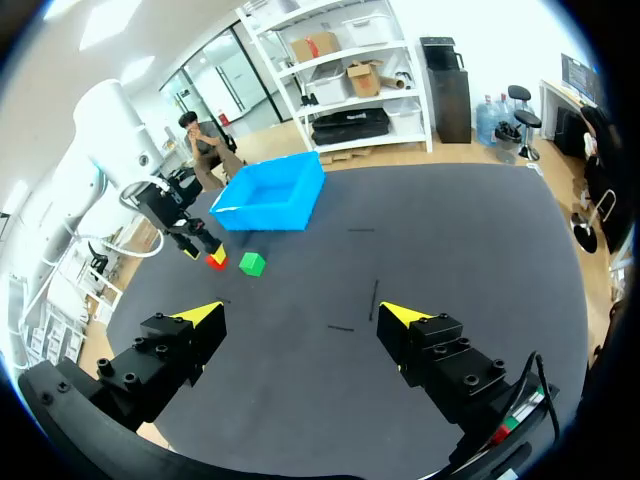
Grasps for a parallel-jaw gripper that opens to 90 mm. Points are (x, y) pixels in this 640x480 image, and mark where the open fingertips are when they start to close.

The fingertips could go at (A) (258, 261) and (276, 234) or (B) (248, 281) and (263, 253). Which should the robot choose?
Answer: B

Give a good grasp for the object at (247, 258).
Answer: [[245, 281], [264, 253]]

